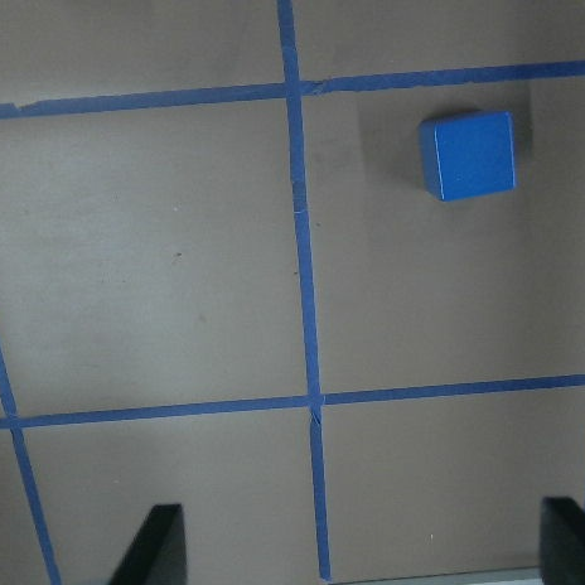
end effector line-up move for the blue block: 82mm right, 134mm up
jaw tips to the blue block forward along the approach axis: 222mm
